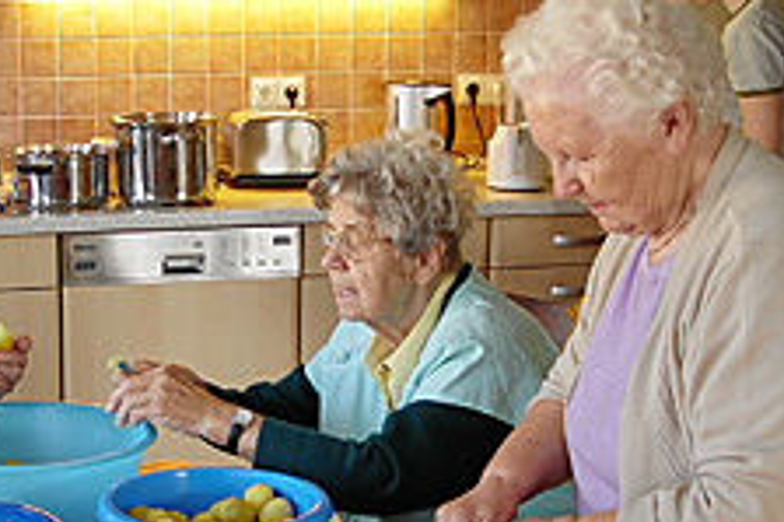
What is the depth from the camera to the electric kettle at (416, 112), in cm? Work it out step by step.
Edges: (386, 117), (457, 117)
Physical span across the view ~ 19.9 cm
Span in the image = 457 - 386 = 71 px
Focal length ~ 1570 px
Depth = focal length * physical span / span in the image = 1570 * 19.9 / 71 = 440.0 cm
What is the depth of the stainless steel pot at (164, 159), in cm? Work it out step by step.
Edges: (115, 156), (216, 156)
Physical span across the view ~ 25.8 cm
Span in the image = 216 - 115 = 101 px
Depth = focal length * physical span / span in the image = 1570 * 25.8 / 101 = 401.0 cm
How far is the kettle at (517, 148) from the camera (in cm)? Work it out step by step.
Edges: (508, 92), (508, 192)
Physical span across the view ~ 26.5 cm
Span in the image = 192 - 92 = 100 px
Depth = focal length * physical span / span in the image = 1570 * 26.5 / 100 = 416.1 cm
